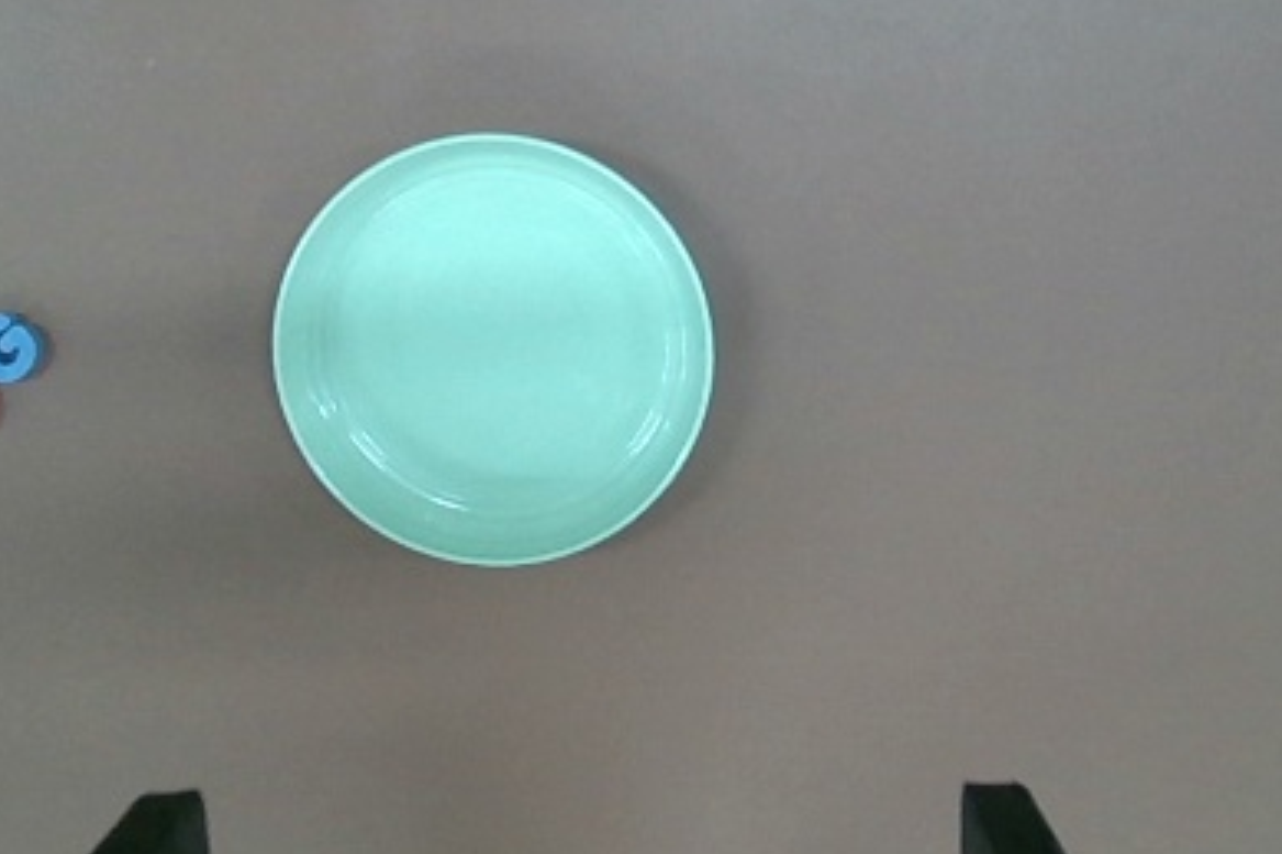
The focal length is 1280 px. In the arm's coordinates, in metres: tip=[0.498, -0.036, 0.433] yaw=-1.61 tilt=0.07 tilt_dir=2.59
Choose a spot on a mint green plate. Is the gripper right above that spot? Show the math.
Mint green plate: at (489, 314)
Where the gripper would land: (667, 312)
Gap right in the picture ≈ -0.083 m
Gap up in the picture ≈ -0.001 m
Picture right, in the arm's axes = (cos(yaw), sin(yaw)) = (cos(-1.61), sin(-1.61)) = (-0.039, -0.999)
Picture up, in the arm's axes = (-sin(yaw), cos(yaw)) = (0.999, -0.039)
Move = gap right × picture right + gap up × picture up = -0.083 × (-0.039, -0.999) + (-0.001) × (0.999, -0.039) = (0.002, 0.083) m
Target = tip + move = (0.498, -0.036) + (0.002, 0.083) = (0.500, 0.047) m
Length of the move = √(0.002² + 0.083²) = 0.083 m
Lined up (within 0.02 m)? 0.083 ≥ 0.02, so no
